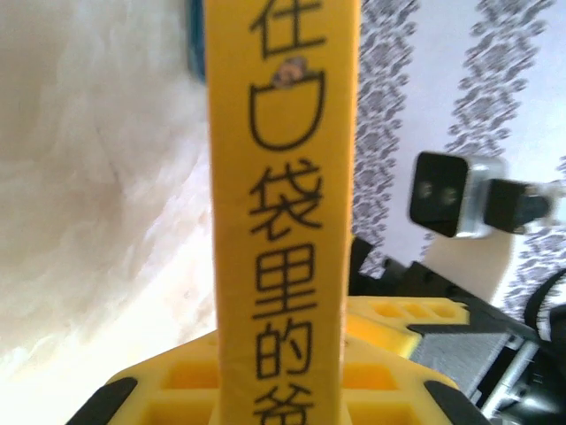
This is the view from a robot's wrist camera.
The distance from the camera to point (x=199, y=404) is 2.3 inches.
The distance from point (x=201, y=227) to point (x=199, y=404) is 8.2 inches.
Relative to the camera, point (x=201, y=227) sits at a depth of 10.2 inches.
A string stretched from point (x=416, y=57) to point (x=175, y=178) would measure 14.4 inches.
